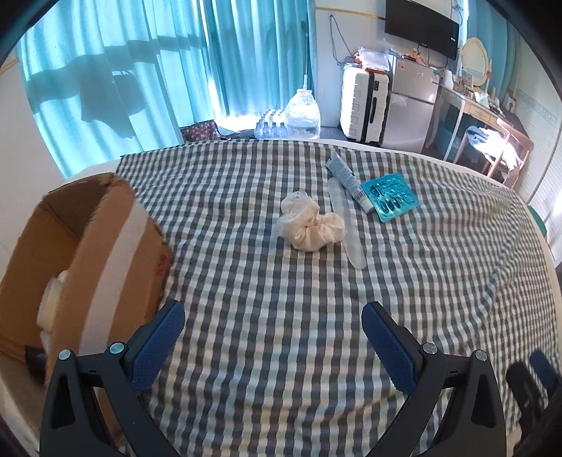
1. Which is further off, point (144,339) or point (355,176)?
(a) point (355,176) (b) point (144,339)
(a) point (355,176)
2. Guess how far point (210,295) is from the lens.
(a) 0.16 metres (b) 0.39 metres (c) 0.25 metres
(c) 0.25 metres
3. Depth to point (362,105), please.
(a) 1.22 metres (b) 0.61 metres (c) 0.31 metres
(a) 1.22 metres
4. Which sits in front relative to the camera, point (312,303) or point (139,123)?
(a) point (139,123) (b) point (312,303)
(b) point (312,303)
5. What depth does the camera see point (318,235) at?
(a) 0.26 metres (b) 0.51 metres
(a) 0.26 metres
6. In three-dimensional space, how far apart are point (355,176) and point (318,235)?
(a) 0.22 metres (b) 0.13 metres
(b) 0.13 metres
